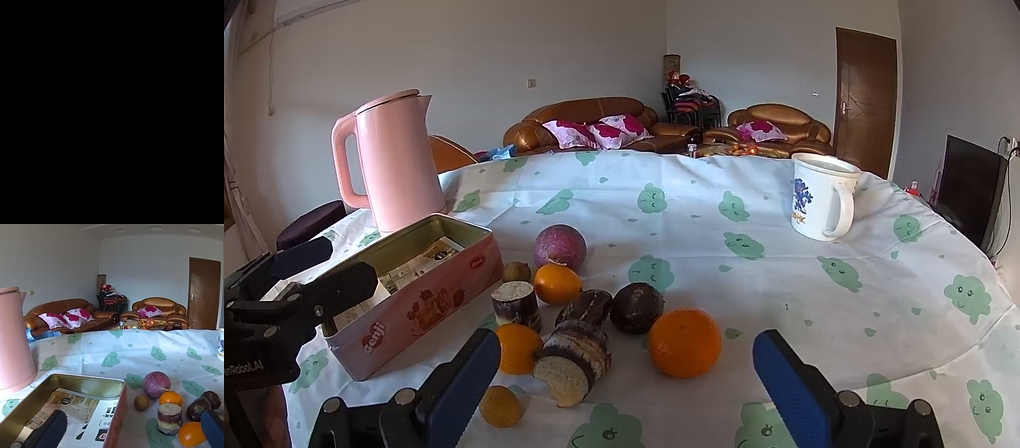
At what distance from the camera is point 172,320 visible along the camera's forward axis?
3297 millimetres

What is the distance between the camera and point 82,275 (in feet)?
13.109

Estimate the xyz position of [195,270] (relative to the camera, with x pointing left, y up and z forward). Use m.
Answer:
(-2.147, 1.864, 3.687)

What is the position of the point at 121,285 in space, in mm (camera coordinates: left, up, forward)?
(-226, 1482, 4545)

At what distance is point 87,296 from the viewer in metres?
4.261

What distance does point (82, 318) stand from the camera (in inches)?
120.13

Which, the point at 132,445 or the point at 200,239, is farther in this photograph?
the point at 200,239

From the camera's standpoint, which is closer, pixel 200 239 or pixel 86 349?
pixel 86 349

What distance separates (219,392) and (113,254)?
192.85 inches

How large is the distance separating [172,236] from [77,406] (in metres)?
4.831

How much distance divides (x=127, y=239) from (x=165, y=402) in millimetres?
4952

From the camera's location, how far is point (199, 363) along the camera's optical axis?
0.411 metres

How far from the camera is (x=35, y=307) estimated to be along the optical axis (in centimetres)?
271.1

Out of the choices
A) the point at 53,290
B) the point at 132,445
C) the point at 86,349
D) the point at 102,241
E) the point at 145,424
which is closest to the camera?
the point at 132,445

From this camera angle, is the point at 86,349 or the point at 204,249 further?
the point at 204,249

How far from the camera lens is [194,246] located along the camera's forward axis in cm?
352.1

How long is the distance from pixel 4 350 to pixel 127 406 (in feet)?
0.930

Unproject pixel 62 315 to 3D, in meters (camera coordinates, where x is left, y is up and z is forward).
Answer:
(0.864, 0.375, 2.737)

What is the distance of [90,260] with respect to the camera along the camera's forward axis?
4.202 m

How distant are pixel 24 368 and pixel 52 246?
3433mm

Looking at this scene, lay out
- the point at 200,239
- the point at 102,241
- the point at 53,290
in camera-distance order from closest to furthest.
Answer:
the point at 53,290
the point at 200,239
the point at 102,241

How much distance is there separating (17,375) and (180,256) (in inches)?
180.71

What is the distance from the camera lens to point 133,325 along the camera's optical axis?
2.347 meters
